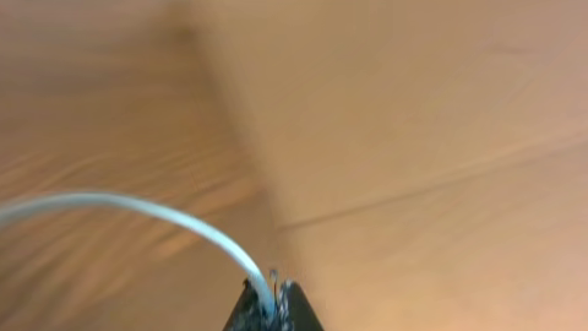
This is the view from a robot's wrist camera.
Query: From the camera, how far is the spot at [410, 291] (centimetres)? Use a full sentence.
Result: The z-distance from the camera to the spot at [410, 291] is 57 cm.
Query: In this picture, how far from the camera is the spot at [522, 222] (centimetres)? Tell me briefly.
Result: The spot at [522, 222] sits 50 cm from the camera.
Query: Give me the range from the camera to the spot at [361, 125]. I need it in centimetres. Tell me briefly.
Result: The depth of the spot at [361, 125] is 56 cm.
Query: Is the spot at [26, 4] more in the foreground than the spot at [528, 262]? Write 1 for yes and 0 for no.
Result: 1
Query: I need the actual distance from the spot at [212, 264] to the spot at [528, 262], not the on-screen one. I need it in centimetres. Use a full sentence.
Result: Going straight from the spot at [212, 264] to the spot at [528, 262] covers 39 cm.
Query: From this vantage point, how far off is the spot at [212, 264] (centimetres)? Use a full sentence.
Result: Relative to the camera, the spot at [212, 264] sits at a depth of 49 cm.
Query: What is the direct line distance between the spot at [410, 291] and the spot at [522, 222] (centimetres)? Use a full sentence.
Result: The vector from the spot at [410, 291] to the spot at [522, 222] has a length of 17 cm.
